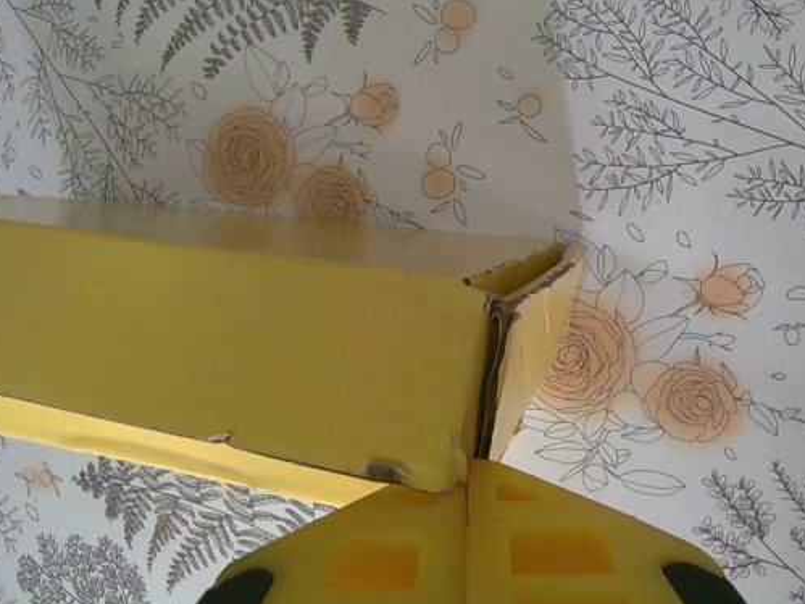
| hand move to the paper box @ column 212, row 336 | 3.7 centimetres left, then 2.2 centimetres up, then 1.0 centimetres forward |
